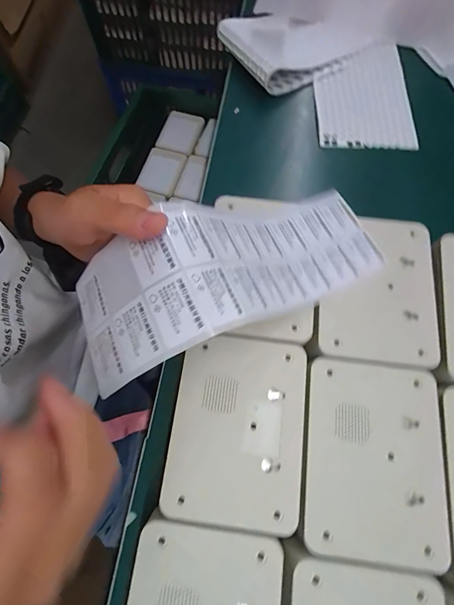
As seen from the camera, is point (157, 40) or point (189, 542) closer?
point (189, 542)

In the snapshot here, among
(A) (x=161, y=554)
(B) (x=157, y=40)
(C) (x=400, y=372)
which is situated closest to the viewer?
(A) (x=161, y=554)

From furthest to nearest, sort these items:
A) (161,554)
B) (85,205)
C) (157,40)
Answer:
(157,40) > (161,554) > (85,205)

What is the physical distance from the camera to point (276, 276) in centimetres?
26.4

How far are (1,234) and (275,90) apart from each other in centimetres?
37.2

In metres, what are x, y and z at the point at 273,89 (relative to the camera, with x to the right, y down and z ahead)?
(0.061, -0.281, 0.426)

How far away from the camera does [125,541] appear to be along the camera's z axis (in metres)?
0.28

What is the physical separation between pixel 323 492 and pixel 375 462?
0.05 meters

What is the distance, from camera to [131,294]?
0.21 meters

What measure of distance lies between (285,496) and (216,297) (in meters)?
0.16

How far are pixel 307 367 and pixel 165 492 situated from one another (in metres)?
0.15

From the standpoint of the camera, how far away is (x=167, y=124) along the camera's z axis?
87.8 centimetres

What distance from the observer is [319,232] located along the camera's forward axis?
12.15 inches

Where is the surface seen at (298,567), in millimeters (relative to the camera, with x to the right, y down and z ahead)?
(50, 185, 226)

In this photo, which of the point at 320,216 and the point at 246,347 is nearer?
the point at 246,347

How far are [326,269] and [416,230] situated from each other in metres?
0.10

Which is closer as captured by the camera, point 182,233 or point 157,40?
point 182,233

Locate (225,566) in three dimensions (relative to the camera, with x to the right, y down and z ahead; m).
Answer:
(-0.001, 0.186, 0.227)

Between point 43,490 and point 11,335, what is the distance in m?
0.20

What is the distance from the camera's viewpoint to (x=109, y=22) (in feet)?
2.64

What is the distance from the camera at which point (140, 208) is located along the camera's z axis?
0.673 feet

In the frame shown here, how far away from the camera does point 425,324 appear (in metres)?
0.28

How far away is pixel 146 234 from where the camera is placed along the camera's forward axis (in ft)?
0.66
